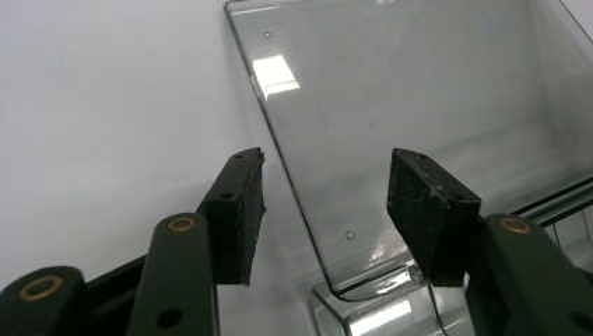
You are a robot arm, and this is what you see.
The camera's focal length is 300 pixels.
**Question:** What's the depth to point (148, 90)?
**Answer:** 11.9 centimetres

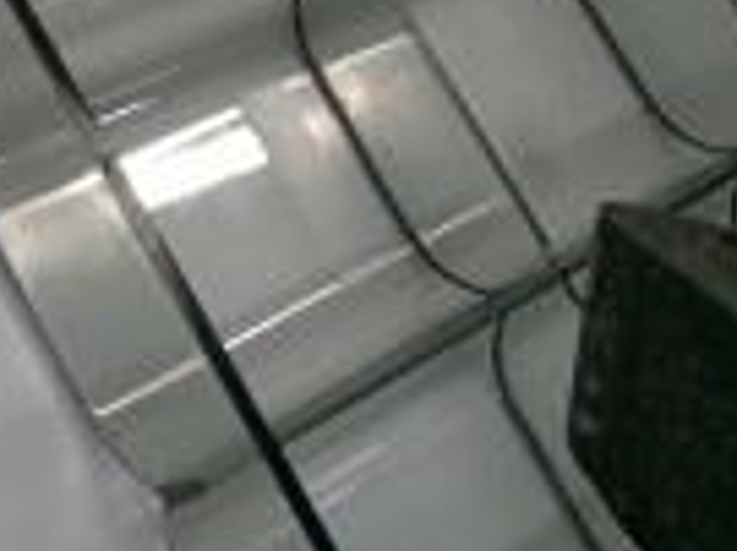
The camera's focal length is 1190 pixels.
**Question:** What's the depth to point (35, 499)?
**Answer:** 14.3 centimetres

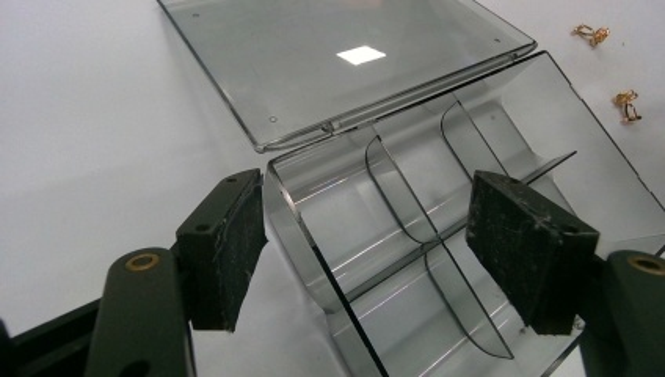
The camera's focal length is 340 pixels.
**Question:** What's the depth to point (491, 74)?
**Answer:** 17.9 centimetres

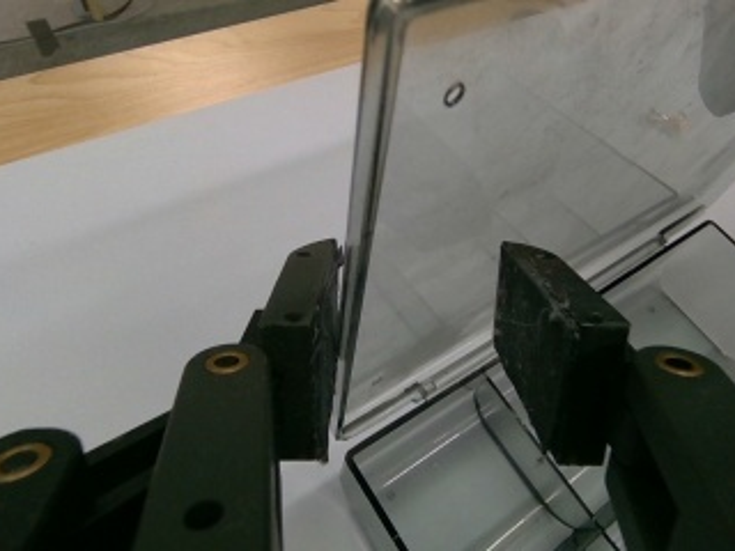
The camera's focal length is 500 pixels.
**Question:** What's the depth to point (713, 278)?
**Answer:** 22.5 centimetres

